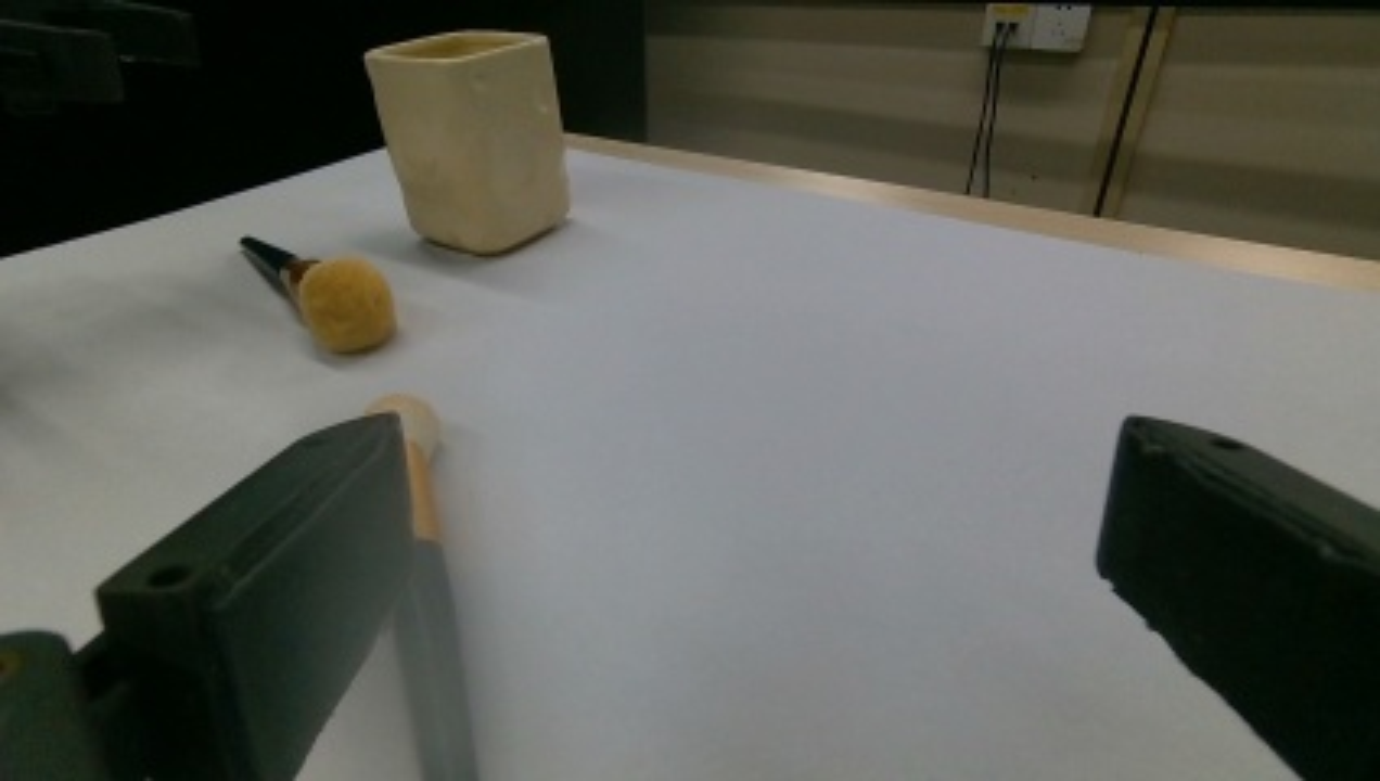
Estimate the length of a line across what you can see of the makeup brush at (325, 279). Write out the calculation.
Physical span ≈ 3.1 cm
Opposite edges: (295, 305), (350, 259)
Apparent span = √((350 − 295)² + (305 − 259)²) = 72 px
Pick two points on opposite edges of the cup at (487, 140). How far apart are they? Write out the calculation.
Physical span ≈ 9.7 cm
Opposite edges: (392, 157), (561, 127)
Apparent span = √((561 − 392)² + (157 − 127)²) = 172 px
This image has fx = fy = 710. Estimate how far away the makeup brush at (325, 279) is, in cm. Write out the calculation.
Depth = focal length × physical span ÷ apparent span = 710 × 3.1 ÷ 72 = 30.6 cm
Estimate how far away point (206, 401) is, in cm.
30.1
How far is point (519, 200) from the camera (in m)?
0.406
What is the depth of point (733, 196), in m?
0.476
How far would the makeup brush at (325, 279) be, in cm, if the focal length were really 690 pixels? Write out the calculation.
Depth = focal length × physical span ÷ apparent span = 690 × 3.1 ÷ 72 = 29.7 cm
